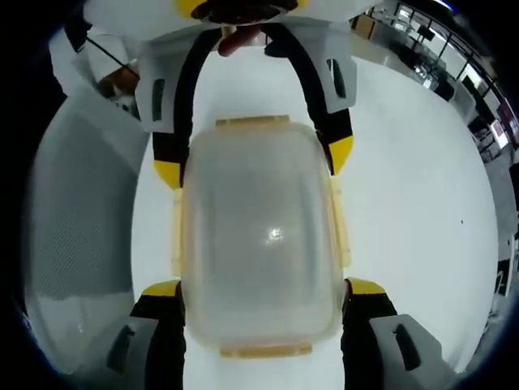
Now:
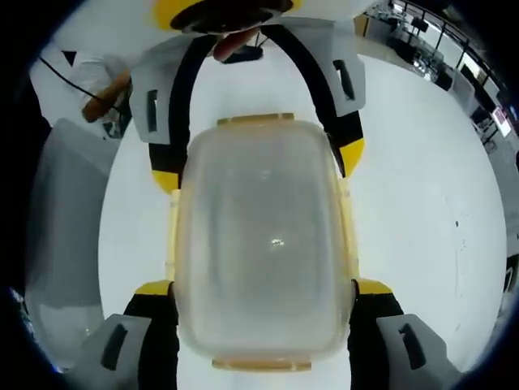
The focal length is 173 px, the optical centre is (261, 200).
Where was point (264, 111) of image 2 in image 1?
hidden
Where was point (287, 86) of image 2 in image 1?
hidden
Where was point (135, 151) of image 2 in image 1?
hidden
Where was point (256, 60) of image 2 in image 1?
hidden
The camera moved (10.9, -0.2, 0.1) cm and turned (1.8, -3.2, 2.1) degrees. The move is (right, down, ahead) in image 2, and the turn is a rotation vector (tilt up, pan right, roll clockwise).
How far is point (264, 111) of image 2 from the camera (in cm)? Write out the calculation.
In image 1: hidden, so can't triangulate
Estimated depth ≈ 22.5 cm
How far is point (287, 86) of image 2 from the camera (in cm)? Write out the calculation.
In image 1: hidden, so can't triangulate
Estimated depth ≈ 24.5 cm
